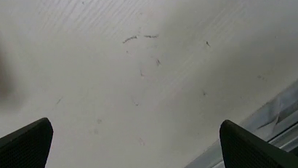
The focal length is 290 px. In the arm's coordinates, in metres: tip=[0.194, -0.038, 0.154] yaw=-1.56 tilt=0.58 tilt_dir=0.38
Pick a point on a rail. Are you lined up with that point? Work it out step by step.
Rail: at (292, 102)
Where the gripper would land: (173, 60)
Offset right in the image ≈ 0.115 m
Offset up in the image ≈ -0.033 m
Image right, in the arm's axes = (cos(yaw), sin(yaw)) = (cos(-1.56), sin(-1.56)) = (0.011, -1.000)
Image up, in the arm's axes = (-sin(yaw), cos(yaw)) = (1.000, 0.011)
Move = offset right * image right + offset up * image up = 0.115 * (0.011, -1.000) + (-0.033) * (1.000, 0.011) = (-0.032, -0.115) m
Goal = tip + move = (0.194, -0.038) + (-0.032, -0.115) = (0.162, -0.153) m
Length of the move = sqrt((-0.032)^2 + (-0.115)^2) = 0.119 m
Lined up (within 0.02 m)? 0.119 >= 0.02, so no
